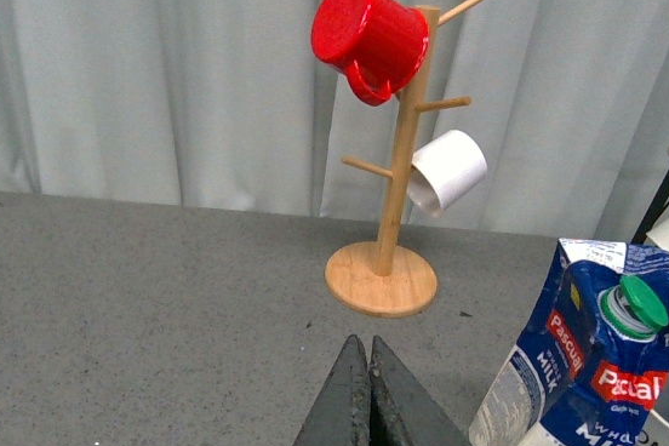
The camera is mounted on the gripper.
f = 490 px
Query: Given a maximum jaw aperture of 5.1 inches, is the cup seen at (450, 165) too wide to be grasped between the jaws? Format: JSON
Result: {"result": false}
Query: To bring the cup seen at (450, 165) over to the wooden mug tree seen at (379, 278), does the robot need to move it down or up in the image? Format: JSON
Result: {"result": "down"}
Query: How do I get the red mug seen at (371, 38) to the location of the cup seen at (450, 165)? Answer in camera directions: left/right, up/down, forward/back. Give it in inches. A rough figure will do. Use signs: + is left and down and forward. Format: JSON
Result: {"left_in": -4, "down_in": 3, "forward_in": 5}
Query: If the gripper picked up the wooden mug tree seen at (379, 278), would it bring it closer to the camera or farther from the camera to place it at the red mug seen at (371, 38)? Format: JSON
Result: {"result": "closer"}
